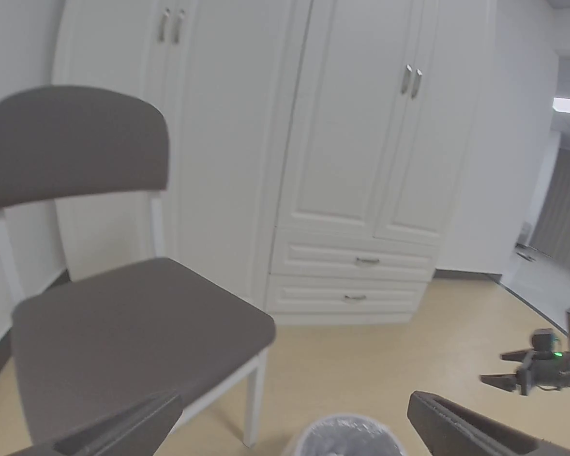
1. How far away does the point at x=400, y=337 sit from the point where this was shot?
1.070 metres.
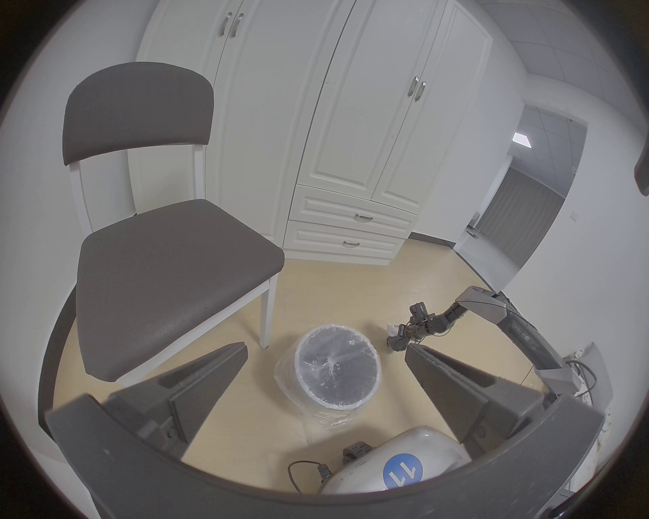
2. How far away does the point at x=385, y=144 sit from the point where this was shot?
0.700 metres.
